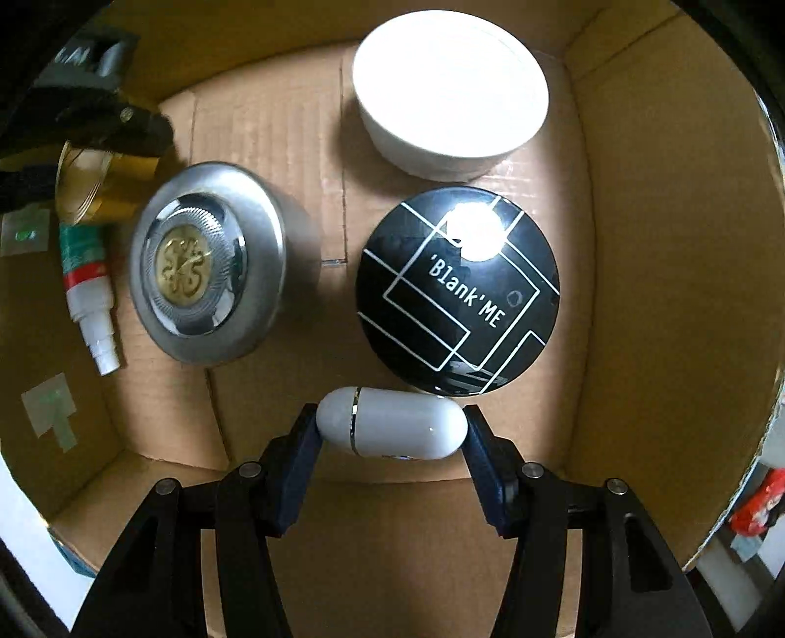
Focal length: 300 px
1. Set the gripper width for the white oval case: how wide is it (inches)?
0.9 inches
2. How far is the white oval case from where the picture was taken (inches)?
3.7 inches
3. Estimate the true distance between the white oval case located at (389,428) and the white jar located at (449,91). Use inches.
4.1 inches
4. What's the camera depth reading for the black round compact (inches)?
3.9 inches
